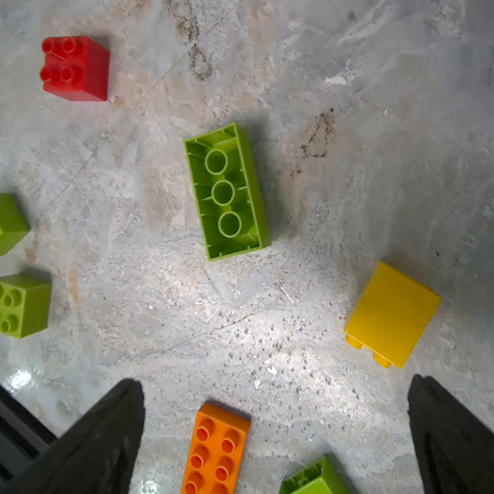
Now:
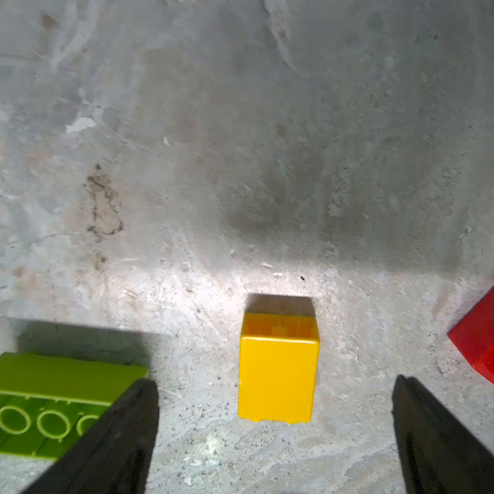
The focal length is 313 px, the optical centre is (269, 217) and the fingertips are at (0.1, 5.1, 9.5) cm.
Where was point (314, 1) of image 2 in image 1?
out of view
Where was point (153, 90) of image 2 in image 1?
[394, 77]
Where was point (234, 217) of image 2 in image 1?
[407, 183]
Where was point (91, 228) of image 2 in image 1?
[304, 147]
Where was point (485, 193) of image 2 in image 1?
out of view
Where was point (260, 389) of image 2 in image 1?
[374, 315]
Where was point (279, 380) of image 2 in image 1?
[392, 316]
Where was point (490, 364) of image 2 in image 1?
out of view
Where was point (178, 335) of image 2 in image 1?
[319, 252]
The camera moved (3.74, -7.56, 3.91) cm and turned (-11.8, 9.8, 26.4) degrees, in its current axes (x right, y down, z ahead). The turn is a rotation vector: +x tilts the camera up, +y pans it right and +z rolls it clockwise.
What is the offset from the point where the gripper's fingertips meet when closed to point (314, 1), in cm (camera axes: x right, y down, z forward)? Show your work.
In image 1: out of view, so can't triangulate
Estimated depth: about 10.9 cm
Right of the camera: about 1.5 cm
Down from the camera: about -7.1 cm
Offset = (right, down, depth) - fingertips = (1.5, -7.1, 10.9) - (0.1, 5.1, 9.5) = (1.4, -12.2, 1.4) cm
Between the fingers? no
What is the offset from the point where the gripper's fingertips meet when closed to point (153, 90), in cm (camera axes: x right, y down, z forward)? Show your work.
In image 1: (394, 77)
Lens distortion: small
Corrected for the turn = (394, 77) rotated by (11.8, -9.8, -26.4) degrees = (253, -36)
Disparity in y = -36 - 90 = -126 px
Pixels from centre = -36 - 217 = -253 px
Depth = (focal length * move down - pixels from centre * move ahead) / disparity = (313 * (-7.56) - (-253) * 3.91) / (-126) = (-2366.28 - (-989.23)) / (-126) = -1377.05 / (-126) = 10.9 cm
Right of the camera: about -4.1 cm
Down from the camera: about -4.2 cm
Offset = (right, down, depth) - fingertips = (-4.1, -4.2, 10.9) - (0.1, 5.1, 9.5) = (-4.2, -9.3, 1.4) cm
Between the fingers? no
